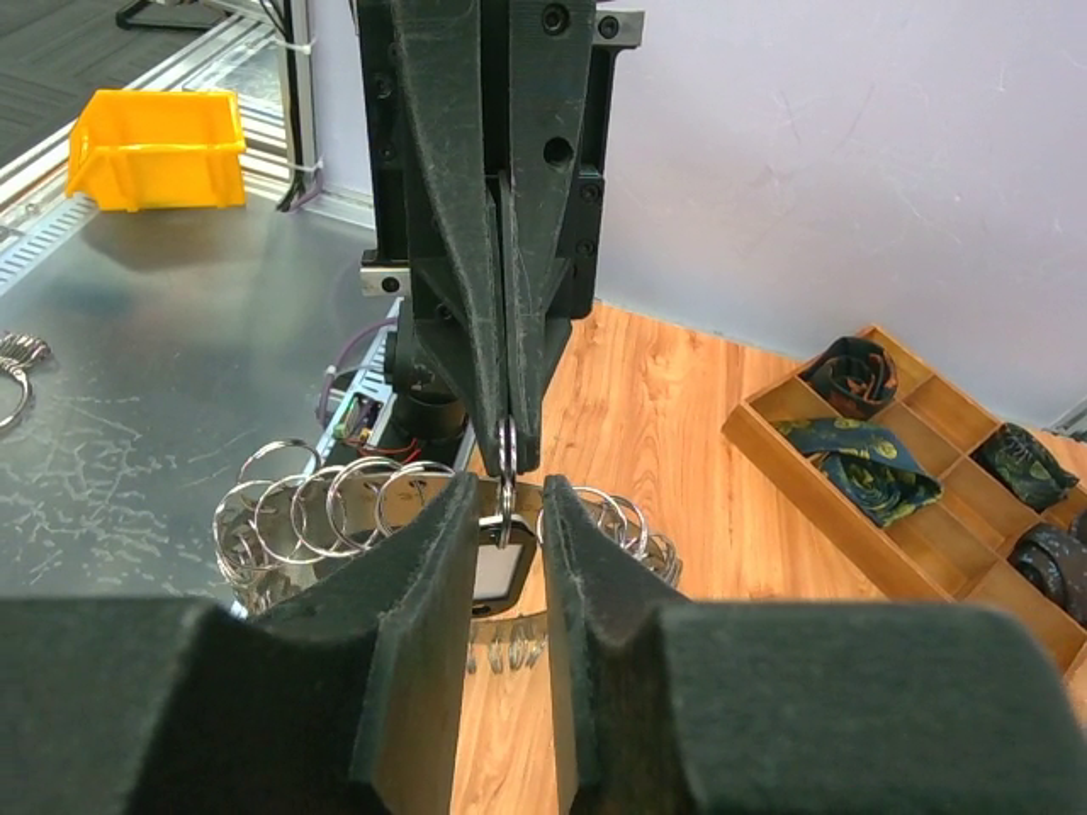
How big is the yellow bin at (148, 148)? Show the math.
Real size: about 18.3 cm
Opposite edges: (70, 151), (243, 151)
Apparent size = 243 - 70 = 173 px
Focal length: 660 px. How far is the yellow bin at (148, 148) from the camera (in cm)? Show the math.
Distance = focal length * real size / apparent size = 660 * 18.3 / 173 = 69.8 cm
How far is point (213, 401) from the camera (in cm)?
58.9
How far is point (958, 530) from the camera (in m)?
0.616
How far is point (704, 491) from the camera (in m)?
0.638
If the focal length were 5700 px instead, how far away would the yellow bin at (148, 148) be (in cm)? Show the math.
Distance = focal length * real size / apparent size = 5700 * 18.3 / 173 = 602.9 cm
